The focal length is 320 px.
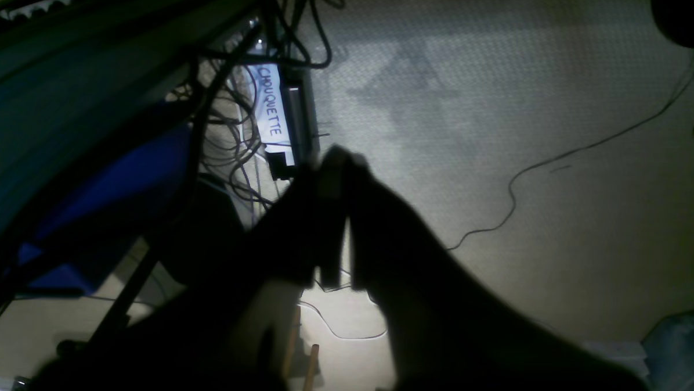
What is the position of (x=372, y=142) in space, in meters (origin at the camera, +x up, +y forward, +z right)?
(0.111, 0.664, 0.053)

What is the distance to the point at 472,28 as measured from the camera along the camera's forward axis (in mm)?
546

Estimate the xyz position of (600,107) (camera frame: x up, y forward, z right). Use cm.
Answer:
(17.0, 62.5, 49.2)

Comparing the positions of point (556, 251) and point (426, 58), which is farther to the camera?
point (556, 251)

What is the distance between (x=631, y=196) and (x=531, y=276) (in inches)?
12.10

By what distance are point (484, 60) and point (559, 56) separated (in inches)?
5.11

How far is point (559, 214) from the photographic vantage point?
0.775m

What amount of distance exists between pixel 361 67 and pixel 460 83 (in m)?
0.189

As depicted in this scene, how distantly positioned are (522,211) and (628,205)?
0.246m

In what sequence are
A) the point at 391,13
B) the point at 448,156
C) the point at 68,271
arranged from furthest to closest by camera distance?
the point at 448,156 > the point at 391,13 > the point at 68,271

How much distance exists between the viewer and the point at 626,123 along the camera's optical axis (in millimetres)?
645

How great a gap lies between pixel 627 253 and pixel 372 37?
0.873m

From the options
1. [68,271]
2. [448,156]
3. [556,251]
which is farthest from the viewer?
[556,251]

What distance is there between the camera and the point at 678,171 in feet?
2.320

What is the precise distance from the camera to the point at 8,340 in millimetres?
1198

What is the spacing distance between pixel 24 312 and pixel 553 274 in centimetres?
176.1

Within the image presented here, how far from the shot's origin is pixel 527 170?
705 millimetres

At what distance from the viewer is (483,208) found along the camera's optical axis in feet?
2.512

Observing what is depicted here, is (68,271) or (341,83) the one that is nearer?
(68,271)

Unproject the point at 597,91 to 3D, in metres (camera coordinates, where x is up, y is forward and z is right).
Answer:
(0.196, 0.607, 0.473)

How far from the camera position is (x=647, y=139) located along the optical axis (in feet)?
2.176

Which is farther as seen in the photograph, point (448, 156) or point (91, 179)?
point (448, 156)

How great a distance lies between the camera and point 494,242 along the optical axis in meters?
0.826
